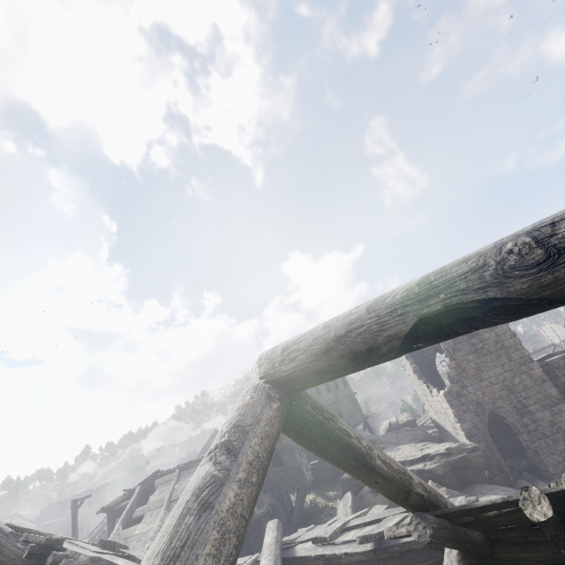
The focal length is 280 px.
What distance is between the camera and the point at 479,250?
5.41 feet

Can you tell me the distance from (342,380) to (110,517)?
81.3ft

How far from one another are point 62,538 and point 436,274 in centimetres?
1107

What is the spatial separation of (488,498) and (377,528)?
1136 cm

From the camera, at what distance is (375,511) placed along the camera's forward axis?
25.0ft

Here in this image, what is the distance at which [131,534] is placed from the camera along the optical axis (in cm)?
1338

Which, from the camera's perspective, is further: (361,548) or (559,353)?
(559,353)

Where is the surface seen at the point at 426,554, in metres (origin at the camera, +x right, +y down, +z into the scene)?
(2.53, 4.78, 4.96)

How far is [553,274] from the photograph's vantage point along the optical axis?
137 centimetres

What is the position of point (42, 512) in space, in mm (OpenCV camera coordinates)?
(-53027, 50879, 62500)

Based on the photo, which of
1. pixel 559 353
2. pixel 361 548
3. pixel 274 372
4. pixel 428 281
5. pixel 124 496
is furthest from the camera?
pixel 559 353

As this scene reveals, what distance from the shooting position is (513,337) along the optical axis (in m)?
18.2

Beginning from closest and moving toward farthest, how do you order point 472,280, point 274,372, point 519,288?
point 519,288 < point 472,280 < point 274,372

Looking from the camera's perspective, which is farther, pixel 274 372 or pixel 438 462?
pixel 438 462

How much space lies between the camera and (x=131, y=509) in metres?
15.2

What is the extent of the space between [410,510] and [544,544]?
2.35m

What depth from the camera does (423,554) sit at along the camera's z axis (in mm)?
4980

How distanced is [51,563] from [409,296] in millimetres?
8392

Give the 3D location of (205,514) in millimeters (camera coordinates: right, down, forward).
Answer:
(-398, 1195, 1457)

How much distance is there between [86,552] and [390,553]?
6.08 m

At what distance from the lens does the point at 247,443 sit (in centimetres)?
185

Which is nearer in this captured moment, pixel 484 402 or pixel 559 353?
pixel 484 402

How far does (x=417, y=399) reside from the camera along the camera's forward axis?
62031 millimetres
